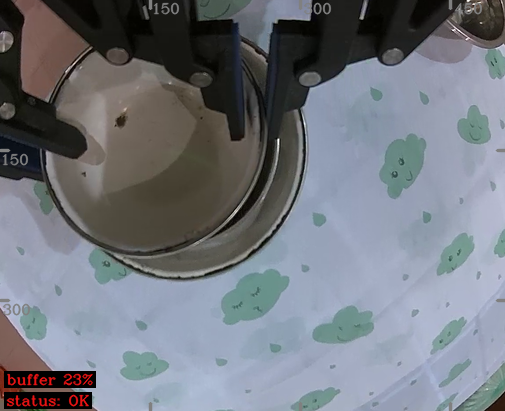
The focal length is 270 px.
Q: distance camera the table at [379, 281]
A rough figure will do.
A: about 24 cm
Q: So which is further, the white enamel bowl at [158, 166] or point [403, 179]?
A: point [403, 179]
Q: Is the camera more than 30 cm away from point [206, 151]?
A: no
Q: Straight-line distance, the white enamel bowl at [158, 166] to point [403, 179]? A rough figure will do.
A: about 22 cm
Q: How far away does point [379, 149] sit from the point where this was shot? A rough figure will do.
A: about 22 cm
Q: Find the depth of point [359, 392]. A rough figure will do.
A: about 27 cm
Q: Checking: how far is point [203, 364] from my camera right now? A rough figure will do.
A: about 25 cm
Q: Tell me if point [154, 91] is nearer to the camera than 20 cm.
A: yes
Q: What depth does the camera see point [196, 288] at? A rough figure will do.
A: about 24 cm
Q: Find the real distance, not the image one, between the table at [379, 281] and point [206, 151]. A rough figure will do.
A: about 21 cm
